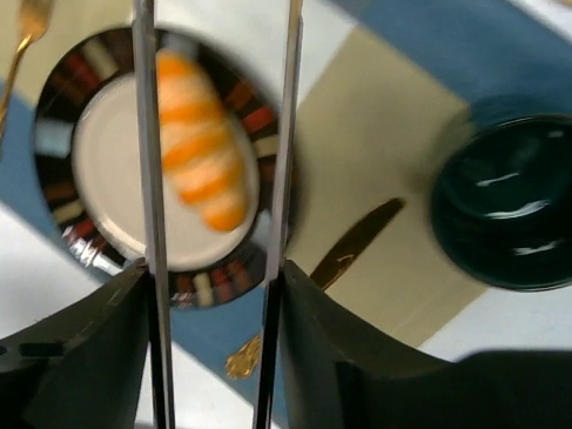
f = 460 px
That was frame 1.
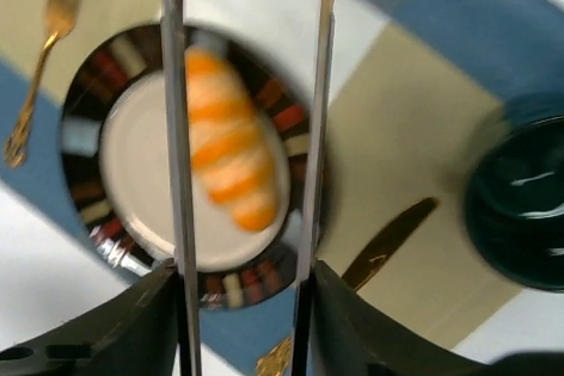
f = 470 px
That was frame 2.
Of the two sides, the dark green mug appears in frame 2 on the right.
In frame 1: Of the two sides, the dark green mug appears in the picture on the right.
